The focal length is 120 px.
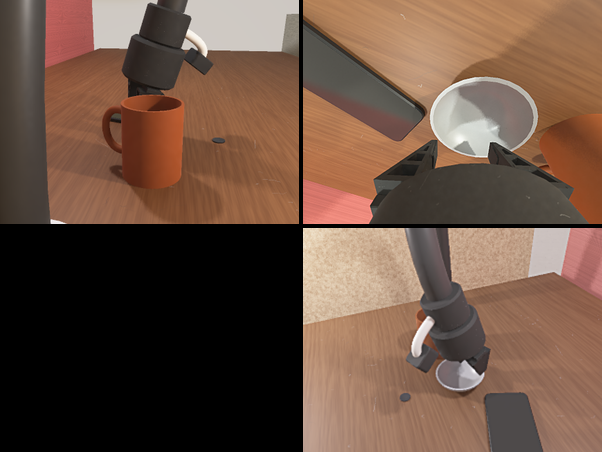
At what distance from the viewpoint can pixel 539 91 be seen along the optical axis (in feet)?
0.353

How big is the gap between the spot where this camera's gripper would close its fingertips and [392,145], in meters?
0.134

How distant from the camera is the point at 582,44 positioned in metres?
0.084

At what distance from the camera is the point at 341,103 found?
5.58 inches

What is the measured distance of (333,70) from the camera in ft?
0.383

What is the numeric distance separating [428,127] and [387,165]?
0.151m

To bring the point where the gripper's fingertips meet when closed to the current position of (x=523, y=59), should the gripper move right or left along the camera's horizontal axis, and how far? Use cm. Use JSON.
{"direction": "right", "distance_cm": 4.6}

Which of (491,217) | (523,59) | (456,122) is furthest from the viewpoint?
(456,122)

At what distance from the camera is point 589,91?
10.1cm

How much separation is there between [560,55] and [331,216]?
2.083 feet

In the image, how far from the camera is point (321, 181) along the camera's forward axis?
35.7 centimetres

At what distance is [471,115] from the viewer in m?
0.129

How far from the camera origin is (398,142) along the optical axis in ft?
0.601

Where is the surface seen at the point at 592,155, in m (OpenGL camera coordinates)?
(0.105, -0.033, -0.089)

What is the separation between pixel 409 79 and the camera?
11.9 cm

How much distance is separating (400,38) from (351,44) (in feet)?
0.162

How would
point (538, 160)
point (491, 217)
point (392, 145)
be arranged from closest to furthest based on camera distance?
point (491, 217) < point (538, 160) < point (392, 145)

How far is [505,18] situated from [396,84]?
0.362 ft

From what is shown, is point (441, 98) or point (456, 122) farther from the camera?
point (456, 122)

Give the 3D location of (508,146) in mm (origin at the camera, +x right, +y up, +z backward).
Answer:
(57, -35, -121)

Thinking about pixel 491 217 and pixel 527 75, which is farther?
pixel 527 75

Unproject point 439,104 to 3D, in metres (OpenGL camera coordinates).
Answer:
(-0.012, 0.007, -0.105)

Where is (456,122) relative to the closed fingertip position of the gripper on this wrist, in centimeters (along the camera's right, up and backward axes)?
(-0.6, 2.2, -2.3)

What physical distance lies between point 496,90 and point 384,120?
0.135 m

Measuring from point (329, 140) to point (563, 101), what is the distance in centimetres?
34.1

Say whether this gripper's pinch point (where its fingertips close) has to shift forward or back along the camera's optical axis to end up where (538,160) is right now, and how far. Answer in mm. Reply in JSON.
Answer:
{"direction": "forward", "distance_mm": 48}

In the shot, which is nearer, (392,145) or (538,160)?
(538,160)
